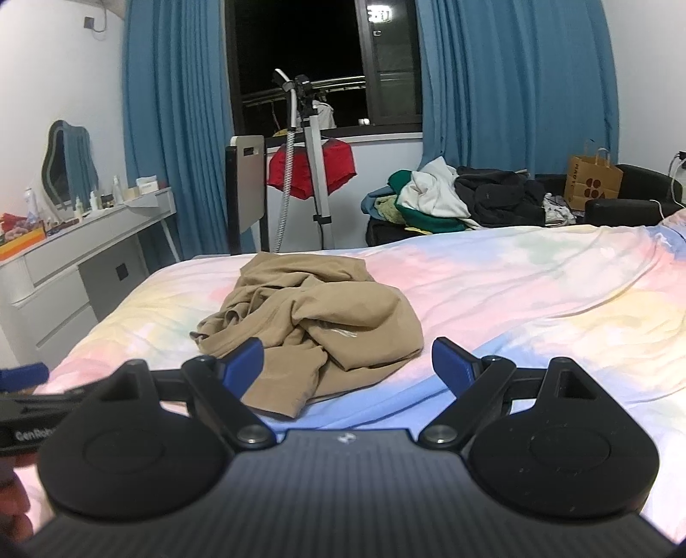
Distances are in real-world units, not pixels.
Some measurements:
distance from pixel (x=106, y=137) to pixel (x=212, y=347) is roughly 1.95m
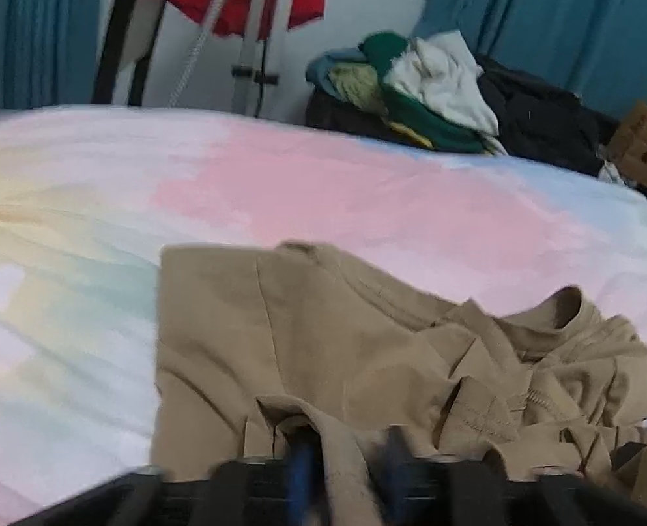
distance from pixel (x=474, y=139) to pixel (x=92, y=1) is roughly 1.24m
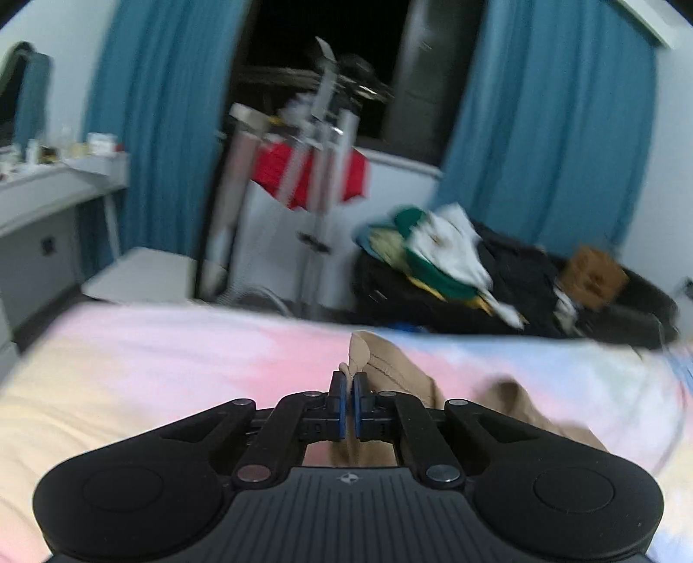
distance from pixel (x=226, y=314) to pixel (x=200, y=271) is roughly 0.43m
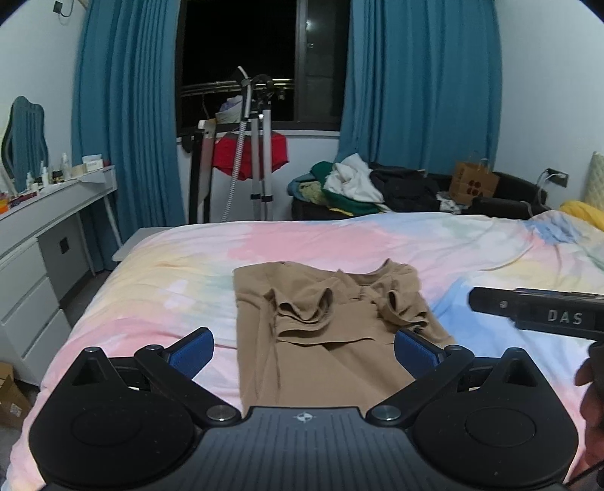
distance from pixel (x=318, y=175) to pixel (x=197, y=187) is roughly 0.77m
